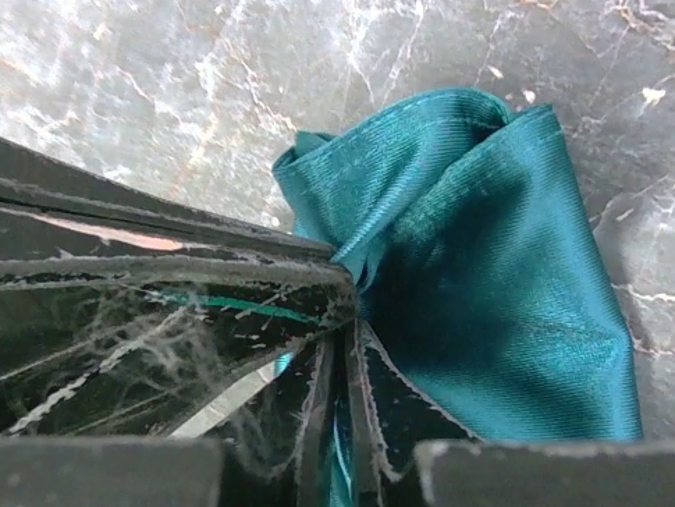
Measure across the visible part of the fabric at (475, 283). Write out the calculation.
Actual size ≈ 5.2 cm
Edges: (367, 320), (594, 243)
Size in pixels = √((594 − 367)² + (320 − 243)²) = 240 px
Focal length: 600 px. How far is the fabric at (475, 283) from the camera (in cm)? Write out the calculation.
Distance from the camera = focal length × actual size / size in pixels = 600 × 5.2 / 240 = 13.0 cm
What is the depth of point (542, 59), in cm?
13.8
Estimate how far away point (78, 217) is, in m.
0.094
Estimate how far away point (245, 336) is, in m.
0.115
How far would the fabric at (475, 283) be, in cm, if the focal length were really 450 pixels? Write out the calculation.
Distance from the camera = focal length × actual size / size in pixels = 450 × 5.2 / 240 = 9.8 cm
